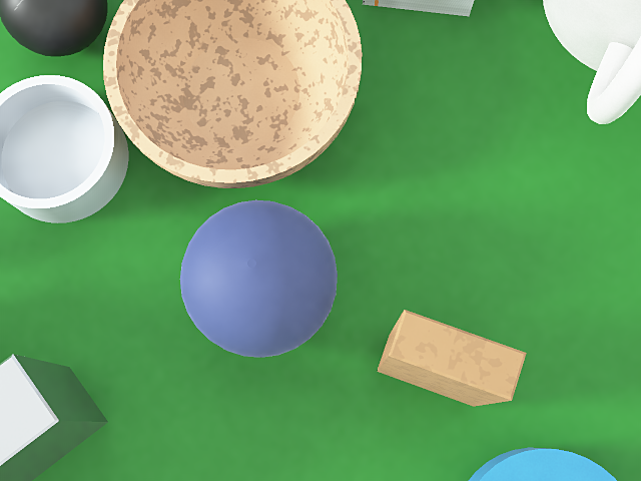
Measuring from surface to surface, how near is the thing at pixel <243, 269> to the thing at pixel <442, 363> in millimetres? 23
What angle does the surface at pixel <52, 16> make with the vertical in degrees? 43
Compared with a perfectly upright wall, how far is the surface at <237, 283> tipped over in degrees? 74
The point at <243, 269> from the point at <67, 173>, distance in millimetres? 105
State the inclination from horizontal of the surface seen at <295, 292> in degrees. 37
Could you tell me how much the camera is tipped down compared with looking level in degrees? 77
